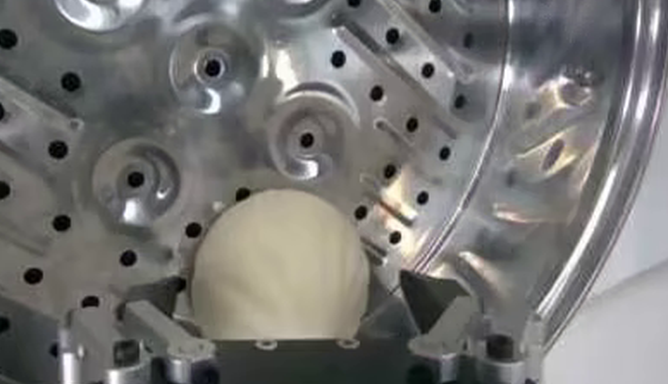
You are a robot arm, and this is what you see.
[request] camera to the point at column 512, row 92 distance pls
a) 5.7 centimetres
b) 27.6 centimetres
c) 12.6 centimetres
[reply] b
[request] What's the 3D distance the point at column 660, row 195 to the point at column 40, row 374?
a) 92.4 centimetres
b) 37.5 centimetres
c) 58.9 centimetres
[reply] c
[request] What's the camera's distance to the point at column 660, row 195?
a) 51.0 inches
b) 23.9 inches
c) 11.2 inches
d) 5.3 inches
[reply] b
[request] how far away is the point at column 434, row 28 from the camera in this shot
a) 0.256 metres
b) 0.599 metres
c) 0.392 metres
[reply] a
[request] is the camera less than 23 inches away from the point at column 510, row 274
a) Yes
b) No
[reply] a
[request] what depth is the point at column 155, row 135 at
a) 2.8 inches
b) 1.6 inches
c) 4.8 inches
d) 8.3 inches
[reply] d
